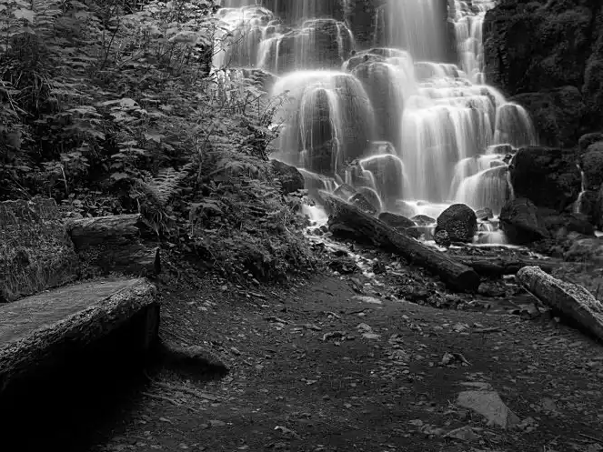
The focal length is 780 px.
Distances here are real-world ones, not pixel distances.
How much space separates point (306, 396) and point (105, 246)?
160cm

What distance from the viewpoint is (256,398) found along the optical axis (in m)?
4.83

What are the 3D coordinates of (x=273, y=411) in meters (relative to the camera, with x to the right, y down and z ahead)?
(-0.19, 1.08, 4.65)

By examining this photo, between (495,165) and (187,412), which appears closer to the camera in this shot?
(187,412)

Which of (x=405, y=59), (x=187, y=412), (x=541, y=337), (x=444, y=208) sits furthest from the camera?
(x=405, y=59)

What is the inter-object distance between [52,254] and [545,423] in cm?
304

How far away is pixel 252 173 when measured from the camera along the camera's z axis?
8.30 metres

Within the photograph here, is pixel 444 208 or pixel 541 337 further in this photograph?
pixel 444 208

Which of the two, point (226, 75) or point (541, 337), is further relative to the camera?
point (226, 75)

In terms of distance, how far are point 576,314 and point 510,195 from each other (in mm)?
6532

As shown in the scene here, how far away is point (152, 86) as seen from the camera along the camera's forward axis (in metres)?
7.62

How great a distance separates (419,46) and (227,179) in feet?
31.2

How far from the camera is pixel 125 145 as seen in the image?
651 centimetres

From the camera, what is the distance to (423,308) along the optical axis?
24.5ft

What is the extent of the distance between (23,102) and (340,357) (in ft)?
10.1

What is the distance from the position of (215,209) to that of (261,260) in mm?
647

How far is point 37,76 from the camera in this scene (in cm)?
578

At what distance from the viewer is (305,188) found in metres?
11.5

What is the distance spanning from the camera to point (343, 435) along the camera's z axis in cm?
444

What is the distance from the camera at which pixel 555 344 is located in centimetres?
652

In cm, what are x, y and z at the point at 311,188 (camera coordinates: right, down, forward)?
(7, -55, 1172)

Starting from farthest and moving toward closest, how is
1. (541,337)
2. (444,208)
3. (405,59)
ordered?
(405,59), (444,208), (541,337)

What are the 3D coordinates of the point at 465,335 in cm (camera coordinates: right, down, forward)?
(122, 86, 666)
